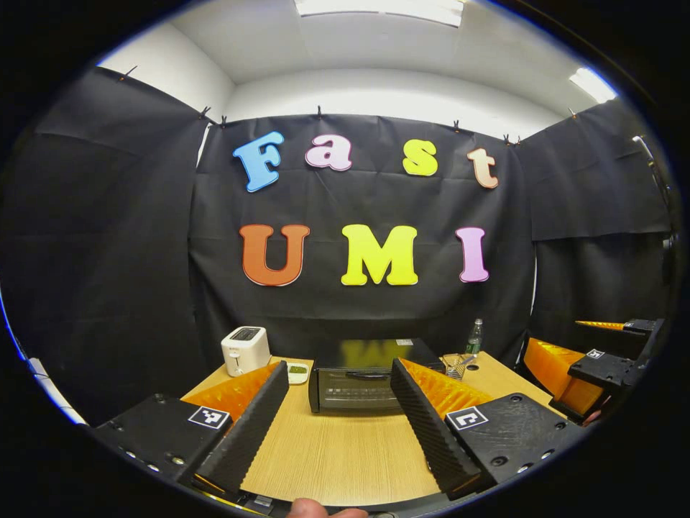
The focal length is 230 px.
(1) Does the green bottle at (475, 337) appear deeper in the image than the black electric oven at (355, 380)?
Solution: Yes
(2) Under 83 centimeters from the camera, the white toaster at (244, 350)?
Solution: Yes
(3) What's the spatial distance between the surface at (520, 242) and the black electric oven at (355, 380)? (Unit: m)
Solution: Around 1.109 meters
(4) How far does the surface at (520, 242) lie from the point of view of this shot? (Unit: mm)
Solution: Around 952 millimeters
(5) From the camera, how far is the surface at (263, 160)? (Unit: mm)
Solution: Around 945 millimeters
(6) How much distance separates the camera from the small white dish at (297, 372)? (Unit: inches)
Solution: Around 27.2 inches
